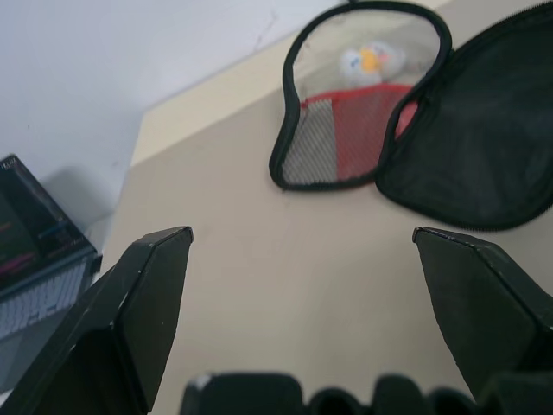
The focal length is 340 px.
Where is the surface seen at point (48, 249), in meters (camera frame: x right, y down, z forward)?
(-0.440, 0.078, 0.648)

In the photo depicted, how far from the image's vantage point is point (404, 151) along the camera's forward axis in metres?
0.295

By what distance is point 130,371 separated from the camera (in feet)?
0.200

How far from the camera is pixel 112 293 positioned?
0.062m

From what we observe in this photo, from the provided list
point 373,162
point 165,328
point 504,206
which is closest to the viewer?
point 165,328

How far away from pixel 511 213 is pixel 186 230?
21.3cm

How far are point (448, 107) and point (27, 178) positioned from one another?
65.2 cm

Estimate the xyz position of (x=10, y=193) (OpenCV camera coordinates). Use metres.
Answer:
(-0.466, -0.028, 0.587)

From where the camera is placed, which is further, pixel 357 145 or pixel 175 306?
pixel 357 145

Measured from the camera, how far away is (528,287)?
0.213 ft

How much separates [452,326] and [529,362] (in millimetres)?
23

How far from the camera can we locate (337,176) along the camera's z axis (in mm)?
313

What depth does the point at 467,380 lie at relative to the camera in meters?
0.075

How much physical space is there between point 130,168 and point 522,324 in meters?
0.569

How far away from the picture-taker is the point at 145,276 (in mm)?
67

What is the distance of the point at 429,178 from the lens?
26.5 centimetres

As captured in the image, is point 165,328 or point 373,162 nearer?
point 165,328

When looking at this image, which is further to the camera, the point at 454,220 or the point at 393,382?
the point at 454,220

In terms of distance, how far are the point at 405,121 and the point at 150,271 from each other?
0.977ft

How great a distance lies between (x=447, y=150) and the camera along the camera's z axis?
27.5 cm

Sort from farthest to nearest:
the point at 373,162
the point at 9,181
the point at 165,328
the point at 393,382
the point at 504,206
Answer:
the point at 9,181, the point at 373,162, the point at 504,206, the point at 165,328, the point at 393,382

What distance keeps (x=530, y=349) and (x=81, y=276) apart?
70.1 cm

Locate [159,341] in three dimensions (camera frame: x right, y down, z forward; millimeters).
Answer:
(-26, 29, 73)
